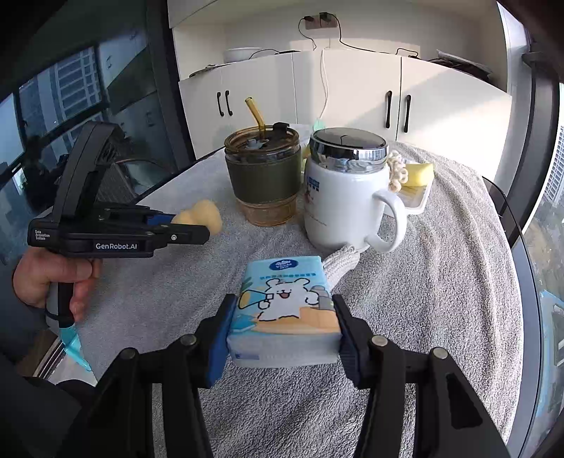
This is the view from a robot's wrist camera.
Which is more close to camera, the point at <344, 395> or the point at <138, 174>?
the point at <344, 395>
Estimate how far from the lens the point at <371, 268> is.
20.7 centimeters
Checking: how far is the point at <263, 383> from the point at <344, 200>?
16.5 centimeters
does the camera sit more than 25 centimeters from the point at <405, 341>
no
